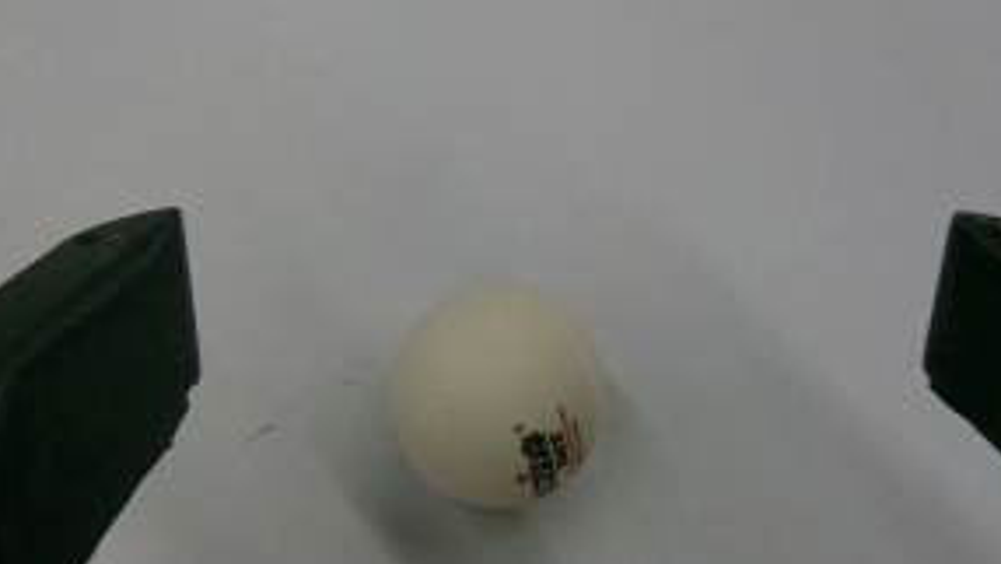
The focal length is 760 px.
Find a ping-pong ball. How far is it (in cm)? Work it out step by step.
Position in the image: (498, 373)
Endpoints: (500, 289), (500, 506)
Size in pixels = 506 - 289 = 217 px
True size ~ 3.7 cm
Depth = focal length * true size / size in pixels = 760 * 3.7 / 217 = 13.0 cm
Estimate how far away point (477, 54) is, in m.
0.212
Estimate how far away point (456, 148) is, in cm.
19.4
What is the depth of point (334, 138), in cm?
19.0
